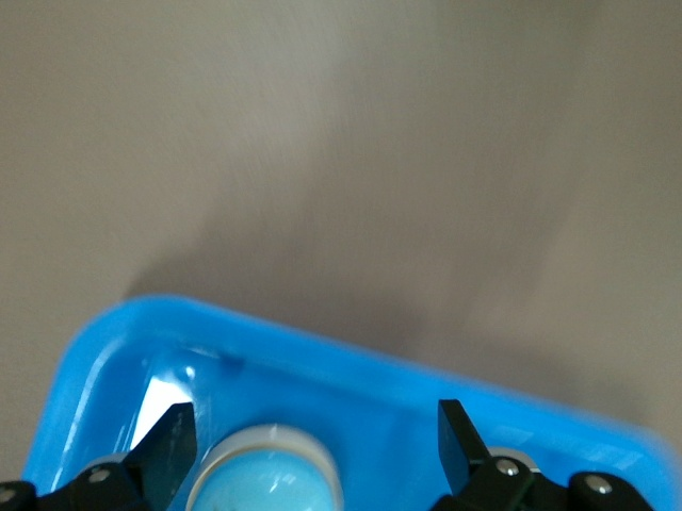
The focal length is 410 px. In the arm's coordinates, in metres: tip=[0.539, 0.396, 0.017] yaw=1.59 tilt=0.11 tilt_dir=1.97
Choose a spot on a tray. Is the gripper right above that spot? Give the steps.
Tray: at (352, 367)
Where the gripper would land: (313, 386)
Gap right in the image ≈ 0.014 m
Gap up in the image ≈ 0.017 m
Image right, in the arm's axes = (cos(yaw), sin(yaw)) = (cos(1.59), sin(1.59)) = (-0.019, 1.000)
Image up, in the arm's axes = (-sin(yaw), cos(yaw)) = (-1.000, -0.019)
Move = gap right * image right + gap up * image up = 0.014 * (-0.019, 1.000) + 0.017 * (-1.000, -0.019) = (-0.017, 0.014) m
Goal = tip + move = (0.539, 0.396) + (-0.017, 0.014) = (0.522, 0.410) m
Distance to move = sqrt((-0.017)^2 + 0.014^2) = 0.022 m
Lined up (within 0.02 m)? 0.022 >= 0.02, so no
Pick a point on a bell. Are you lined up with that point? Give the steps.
Bell: at (268, 481)
Where the gripper would land: (313, 386)
Gap right in the image ≈ -0.019 m
Gap up in the image ≈ -0.024 m
Image right, in the arm's axes = (cos(yaw), sin(yaw)) = (cos(1.59), sin(1.59)) = (-0.019, 1.000)
Image up, in the arm's axes = (-sin(yaw), cos(yaw)) = (-1.000, -0.019)
Move = gap right * image right + gap up * image up = -0.019 * (-0.019, 1.000) + (-0.024) * (-1.000, -0.019) = (0.024, -0.019) m
Goal = tip + move = (0.539, 0.396) + (0.024, -0.019) = (0.563, 0.377) m
Distance to move = sqrt(0.024^2 + (-0.019)^2) = 0.031 m
Lined up (within 0.02 m)? 0.031 >= 0.02, so no
